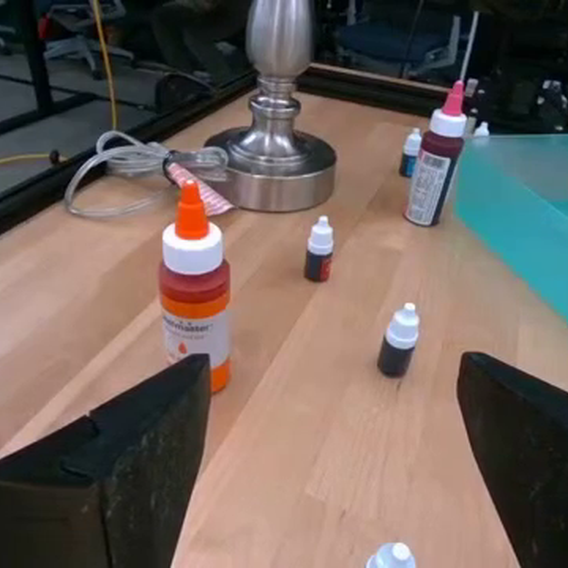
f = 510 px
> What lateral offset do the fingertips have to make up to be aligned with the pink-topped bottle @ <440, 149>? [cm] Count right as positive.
10.8
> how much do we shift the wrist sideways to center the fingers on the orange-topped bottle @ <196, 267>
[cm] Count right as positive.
-5.5
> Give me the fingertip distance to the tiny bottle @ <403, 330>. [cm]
18.5
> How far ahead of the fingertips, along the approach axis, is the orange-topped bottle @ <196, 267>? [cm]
12.6
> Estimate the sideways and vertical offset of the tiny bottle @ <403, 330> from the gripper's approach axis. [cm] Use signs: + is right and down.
[5.1, 6.4]
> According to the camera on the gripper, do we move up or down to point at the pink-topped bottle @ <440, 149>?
up
